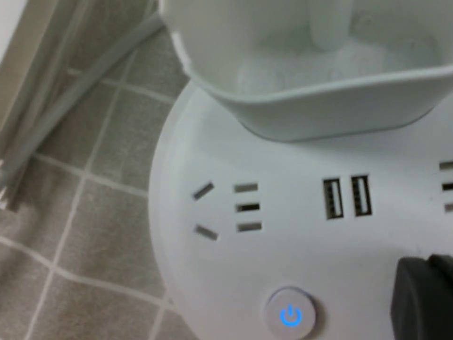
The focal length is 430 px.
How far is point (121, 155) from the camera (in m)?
0.170
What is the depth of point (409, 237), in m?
0.130
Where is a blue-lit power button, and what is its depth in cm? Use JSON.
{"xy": [289, 313], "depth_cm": 13.1}
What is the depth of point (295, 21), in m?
0.133
